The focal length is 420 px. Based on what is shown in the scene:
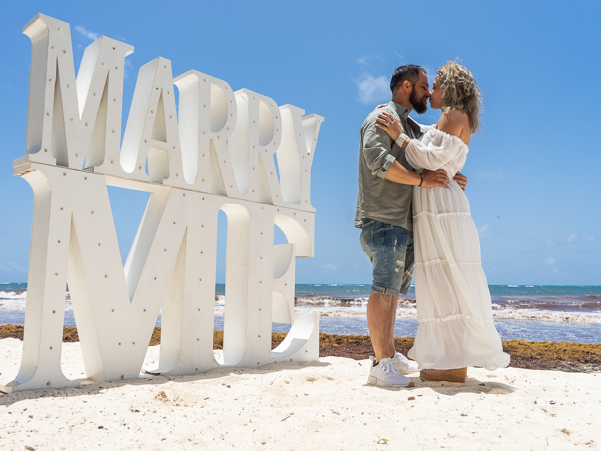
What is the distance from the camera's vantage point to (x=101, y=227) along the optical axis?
266cm

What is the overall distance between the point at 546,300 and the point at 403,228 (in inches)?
890

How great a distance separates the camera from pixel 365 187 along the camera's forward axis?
2948 millimetres

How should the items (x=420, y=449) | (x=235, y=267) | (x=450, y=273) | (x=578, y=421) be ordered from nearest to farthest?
(x=420, y=449) < (x=578, y=421) < (x=450, y=273) < (x=235, y=267)

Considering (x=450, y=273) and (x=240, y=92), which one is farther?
(x=240, y=92)

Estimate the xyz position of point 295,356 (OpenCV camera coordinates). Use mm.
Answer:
(-48, 1154, 3711)

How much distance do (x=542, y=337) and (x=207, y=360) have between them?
23.0ft

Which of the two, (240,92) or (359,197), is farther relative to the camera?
(240,92)

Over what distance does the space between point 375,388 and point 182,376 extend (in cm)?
132

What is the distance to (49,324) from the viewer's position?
7.80ft

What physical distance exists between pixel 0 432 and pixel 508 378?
295 cm

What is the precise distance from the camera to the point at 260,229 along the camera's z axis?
141 inches

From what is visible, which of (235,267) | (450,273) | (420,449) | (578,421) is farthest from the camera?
(235,267)

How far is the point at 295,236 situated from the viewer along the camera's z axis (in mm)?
4067

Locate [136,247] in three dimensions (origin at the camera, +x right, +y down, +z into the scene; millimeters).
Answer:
(-1188, 156, 3012)

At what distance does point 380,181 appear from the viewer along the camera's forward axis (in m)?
2.87

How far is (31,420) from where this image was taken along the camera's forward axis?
5.95 feet

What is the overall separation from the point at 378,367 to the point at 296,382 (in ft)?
1.85

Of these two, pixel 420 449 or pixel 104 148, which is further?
pixel 104 148

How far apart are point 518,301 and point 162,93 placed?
2171cm

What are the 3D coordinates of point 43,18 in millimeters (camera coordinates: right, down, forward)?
(-1533, -1234, 2467)

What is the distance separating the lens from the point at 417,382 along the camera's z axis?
2732 millimetres

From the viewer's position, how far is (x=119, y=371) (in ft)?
8.77
